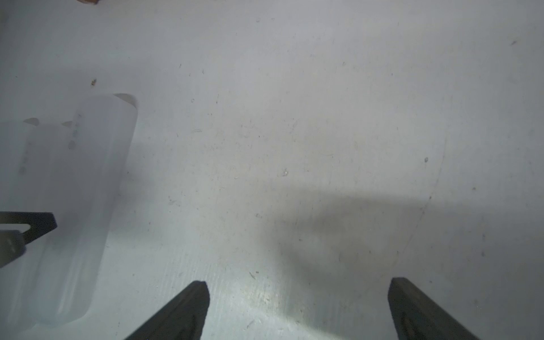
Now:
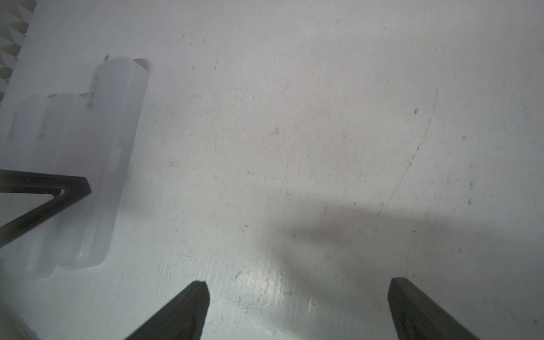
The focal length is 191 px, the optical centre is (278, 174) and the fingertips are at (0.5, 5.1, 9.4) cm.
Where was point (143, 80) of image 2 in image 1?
[132, 117]
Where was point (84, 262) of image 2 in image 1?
[66, 316]
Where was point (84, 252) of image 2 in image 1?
[65, 304]
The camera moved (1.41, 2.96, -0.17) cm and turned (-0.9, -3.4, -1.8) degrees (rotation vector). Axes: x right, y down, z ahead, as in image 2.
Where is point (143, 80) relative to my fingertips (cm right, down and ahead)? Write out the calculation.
Match in image 1: (132, 117)
Lens distortion: small, but non-square pixels can throw off triangulation
Depth by eye ≈ 21.9 cm
Right of the camera ≈ -15.6 cm
Down from the camera ≈ -10.1 cm
From the fingertips = (right, down, depth) − fingertips = (-15.6, -10.1, 21.9) − (0.5, 5.1, 9.4) = (-16.1, -15.2, 12.5) cm
Would closing now pinch that exact spot? no
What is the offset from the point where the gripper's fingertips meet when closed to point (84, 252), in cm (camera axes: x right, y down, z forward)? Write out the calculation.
Match in image 1: (65, 304)
Lens distortion: small, but non-square pixels can throw off triangulation
Depth by eye ≈ 18.6 cm
Right of the camera ≈ -19.1 cm
Down from the camera ≈ 7.1 cm
From the fingertips = (right, down, depth) − fingertips = (-19.1, 7.1, 18.6) − (0.5, 5.1, 9.4) = (-19.6, 2.0, 9.2) cm
Would closing now pinch that exact spot? no
